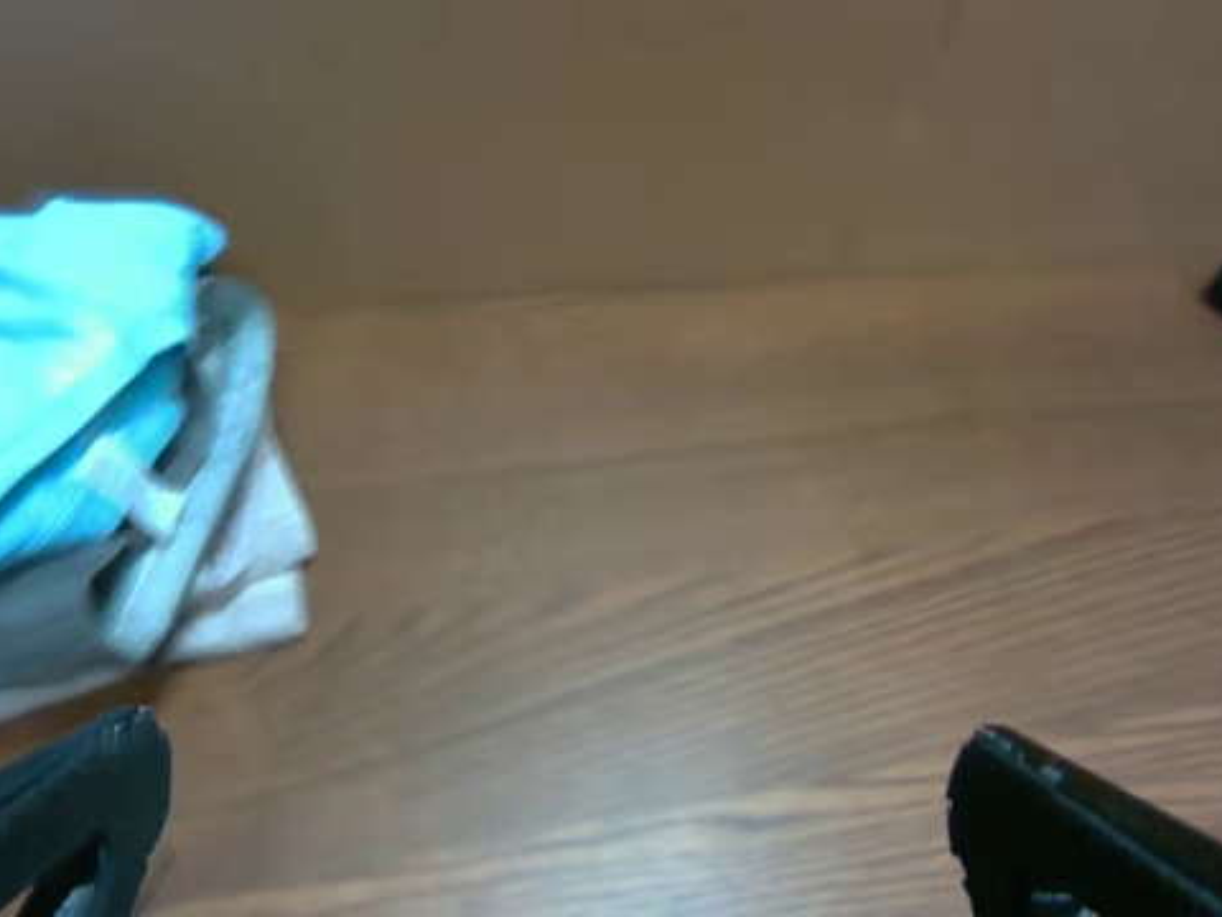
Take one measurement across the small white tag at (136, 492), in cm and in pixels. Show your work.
Actual size ≈ 4.7 cm
Opposite edges: (87, 454), (176, 523)
Size in the image = √((176 − 87)² + (523 − 454)²) = 113 px
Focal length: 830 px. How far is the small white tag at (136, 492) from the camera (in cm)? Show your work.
Depth = focal length × actual size ÷ size in the image = 830 × 4.7 ÷ 113 = 34.5 cm
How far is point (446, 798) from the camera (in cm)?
36.6
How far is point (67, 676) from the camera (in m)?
0.346
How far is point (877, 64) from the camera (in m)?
0.520
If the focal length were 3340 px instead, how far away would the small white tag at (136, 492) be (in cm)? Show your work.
Depth = focal length × actual size ÷ size in the image = 3340 × 4.7 ÷ 113 = 138.9 cm
